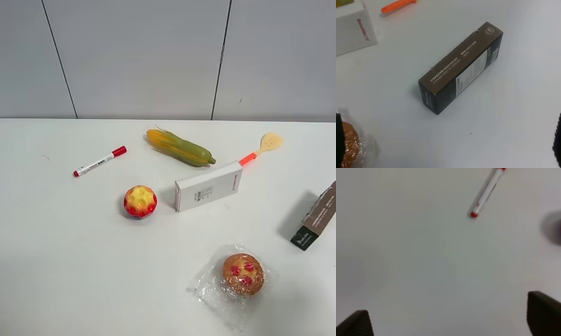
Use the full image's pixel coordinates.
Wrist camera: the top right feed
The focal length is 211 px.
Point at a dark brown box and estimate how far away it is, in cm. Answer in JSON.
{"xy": [460, 67], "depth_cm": 34.1}
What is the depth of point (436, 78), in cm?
33.2
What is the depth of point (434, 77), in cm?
33.3
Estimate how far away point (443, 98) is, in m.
0.341
